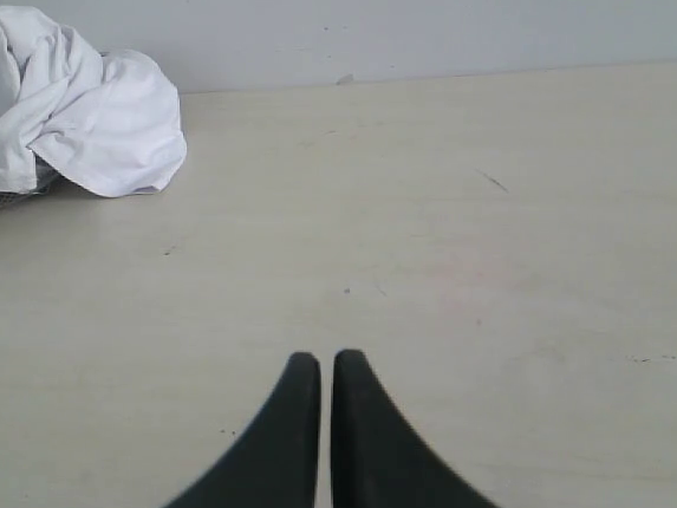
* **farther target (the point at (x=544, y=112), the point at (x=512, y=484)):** The point at (x=544, y=112)
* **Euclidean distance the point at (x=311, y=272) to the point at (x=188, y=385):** 12cm
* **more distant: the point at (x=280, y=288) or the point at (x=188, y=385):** The point at (x=280, y=288)
